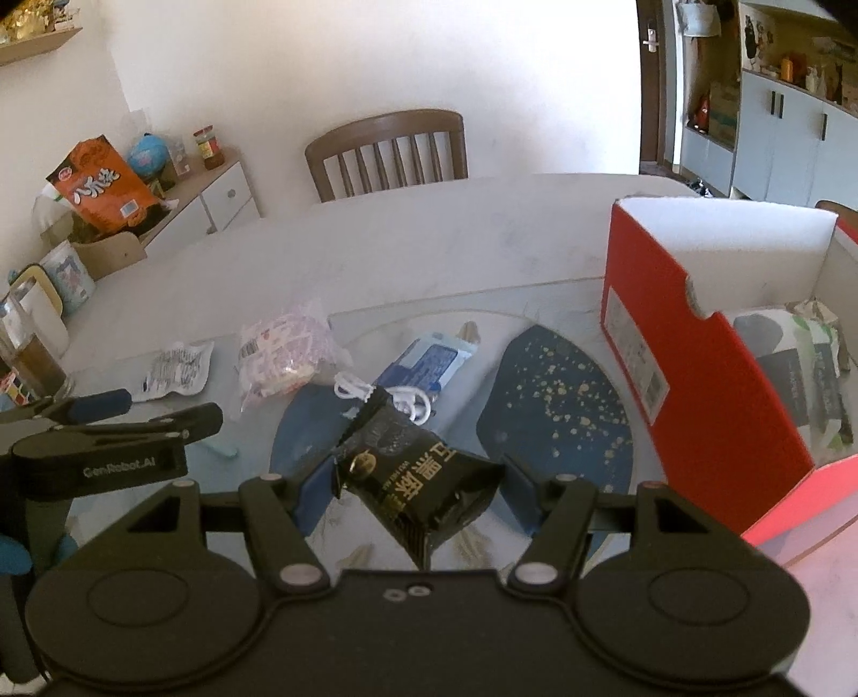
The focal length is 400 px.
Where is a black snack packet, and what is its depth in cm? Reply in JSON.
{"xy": [416, 483], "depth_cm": 12.1}
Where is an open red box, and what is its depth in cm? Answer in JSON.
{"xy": [697, 343], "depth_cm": 16.0}
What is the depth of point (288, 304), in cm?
39.6
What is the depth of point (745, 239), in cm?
23.0
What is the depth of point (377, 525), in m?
0.217
